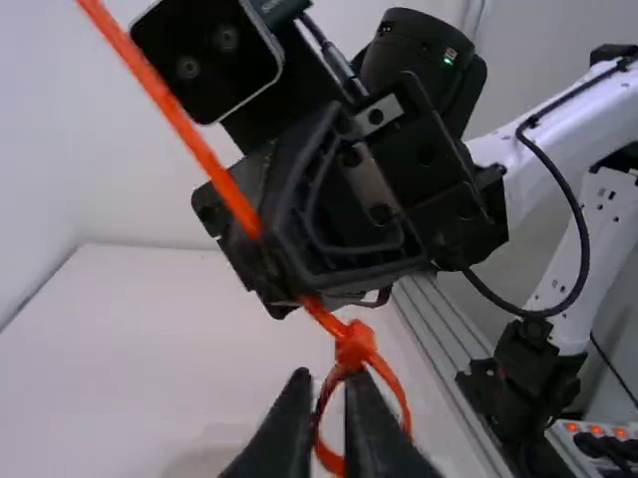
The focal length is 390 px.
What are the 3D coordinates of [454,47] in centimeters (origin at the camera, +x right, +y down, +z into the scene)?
(6.8, -10.5, 20.7)

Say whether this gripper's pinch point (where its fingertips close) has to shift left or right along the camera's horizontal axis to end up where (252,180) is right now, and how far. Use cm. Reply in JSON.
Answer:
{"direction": "left", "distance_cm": 2.1}

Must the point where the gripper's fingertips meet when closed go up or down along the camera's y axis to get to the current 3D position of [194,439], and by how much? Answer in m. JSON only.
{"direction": "down", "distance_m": 0.205}

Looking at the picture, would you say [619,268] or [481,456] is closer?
[619,268]

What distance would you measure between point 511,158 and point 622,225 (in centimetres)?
19.4

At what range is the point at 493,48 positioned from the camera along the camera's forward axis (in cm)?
82.0

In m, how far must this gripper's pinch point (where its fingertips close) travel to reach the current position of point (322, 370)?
0.549

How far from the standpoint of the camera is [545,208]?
3.333 feet

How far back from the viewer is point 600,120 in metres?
0.293

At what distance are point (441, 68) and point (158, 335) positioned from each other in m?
0.598

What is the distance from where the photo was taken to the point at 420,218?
0.468 ft

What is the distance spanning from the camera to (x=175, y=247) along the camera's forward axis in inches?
36.64

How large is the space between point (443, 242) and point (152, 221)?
876mm

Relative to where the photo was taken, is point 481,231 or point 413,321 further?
point 413,321

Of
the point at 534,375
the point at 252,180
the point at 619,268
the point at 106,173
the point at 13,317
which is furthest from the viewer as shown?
the point at 106,173

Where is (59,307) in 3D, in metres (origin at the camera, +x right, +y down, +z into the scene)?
(-0.461, 0.111, 0.661)

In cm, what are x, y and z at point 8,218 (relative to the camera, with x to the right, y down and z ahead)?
(-51.2, -3.9, 61.8)

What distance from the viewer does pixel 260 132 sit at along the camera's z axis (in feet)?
0.553

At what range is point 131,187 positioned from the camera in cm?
85.4

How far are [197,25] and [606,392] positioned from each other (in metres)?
1.519

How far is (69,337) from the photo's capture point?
60.0 cm

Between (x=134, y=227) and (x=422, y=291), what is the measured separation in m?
0.667

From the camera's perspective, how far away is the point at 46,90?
721 mm

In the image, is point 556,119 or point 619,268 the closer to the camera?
point 556,119

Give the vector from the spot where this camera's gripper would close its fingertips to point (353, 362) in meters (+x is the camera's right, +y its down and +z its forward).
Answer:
(0.005, -0.008, -0.009)

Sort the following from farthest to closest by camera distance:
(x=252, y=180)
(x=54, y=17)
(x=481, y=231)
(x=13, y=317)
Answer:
(x=54, y=17) → (x=13, y=317) → (x=481, y=231) → (x=252, y=180)

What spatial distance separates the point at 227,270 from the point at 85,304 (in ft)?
0.928
